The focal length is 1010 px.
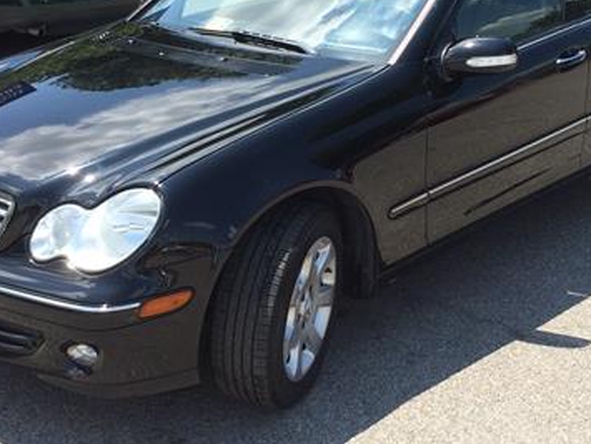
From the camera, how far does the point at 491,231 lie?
469cm

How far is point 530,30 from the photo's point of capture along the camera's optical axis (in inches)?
161

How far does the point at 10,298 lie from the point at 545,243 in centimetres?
257

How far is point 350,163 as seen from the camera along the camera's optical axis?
3261 mm

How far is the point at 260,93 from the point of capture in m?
3.36

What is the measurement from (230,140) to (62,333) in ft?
2.43

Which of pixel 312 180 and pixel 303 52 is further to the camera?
pixel 303 52

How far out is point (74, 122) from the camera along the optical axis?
3303 mm

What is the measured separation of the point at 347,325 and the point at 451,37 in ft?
3.78

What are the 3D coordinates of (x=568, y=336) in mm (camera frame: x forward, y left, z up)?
(3735, -1008, -422)

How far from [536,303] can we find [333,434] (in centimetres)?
123

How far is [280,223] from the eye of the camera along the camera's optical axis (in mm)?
3084

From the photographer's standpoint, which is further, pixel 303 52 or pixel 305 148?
pixel 303 52

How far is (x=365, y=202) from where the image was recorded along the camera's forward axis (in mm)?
3337

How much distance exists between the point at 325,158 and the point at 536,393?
106 cm

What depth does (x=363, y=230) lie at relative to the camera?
3.41m

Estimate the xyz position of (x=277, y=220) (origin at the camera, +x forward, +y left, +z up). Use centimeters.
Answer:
(309, 6, 1)

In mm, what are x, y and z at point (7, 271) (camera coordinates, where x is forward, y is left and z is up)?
(2898, 814, -139)

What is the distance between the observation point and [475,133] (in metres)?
3.77

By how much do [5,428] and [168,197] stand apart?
3.06ft
